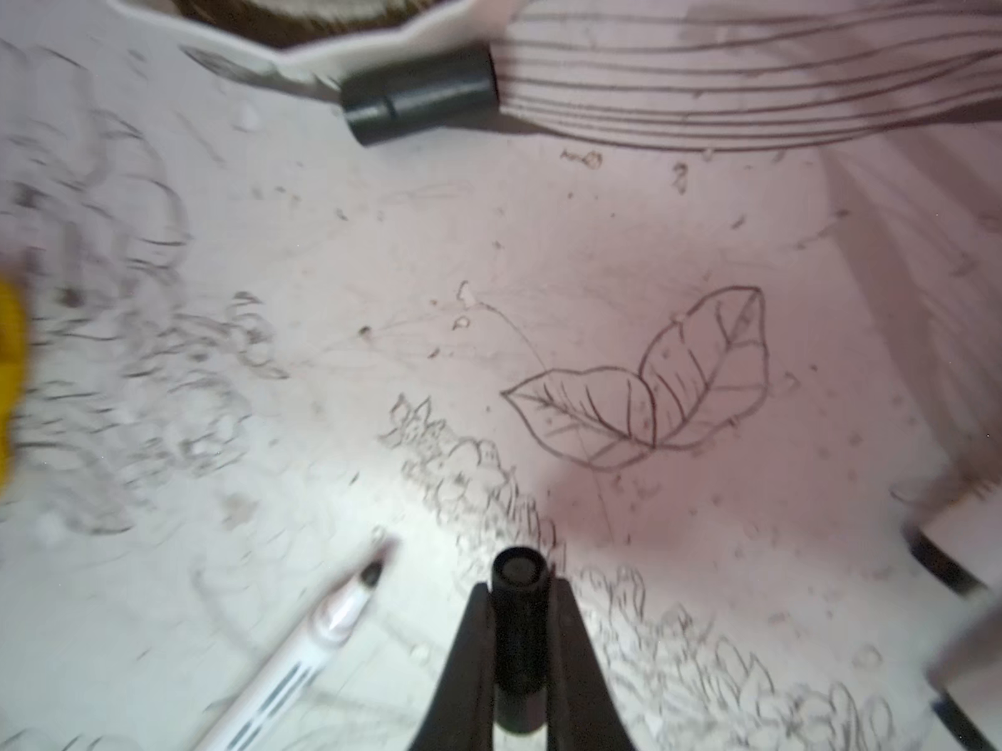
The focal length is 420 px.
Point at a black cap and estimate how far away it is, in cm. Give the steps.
Location: (408, 97)
Edges: (343, 114), (495, 75)
Size in the image = sqrt((495 - 343)**2 + (114 - 75)**2) = 157 px
Actual size ~ 3.5 cm
Distance = focal length * actual size / size in the image = 420 * 3.5 / 157 = 9.4 cm
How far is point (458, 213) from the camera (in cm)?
10.6
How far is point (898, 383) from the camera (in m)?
0.10
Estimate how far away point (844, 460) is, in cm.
10.2
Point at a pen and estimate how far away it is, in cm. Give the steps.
Location: (320, 634)
Edges: (278, 647), (314, 678)
Size in the image = sqrt((314 - 278)**2 + (678 - 647)**2) = 48 px
Actual size ~ 1.3 cm
Distance = focal length * actual size / size in the image = 420 * 1.3 / 48 = 11.4 cm
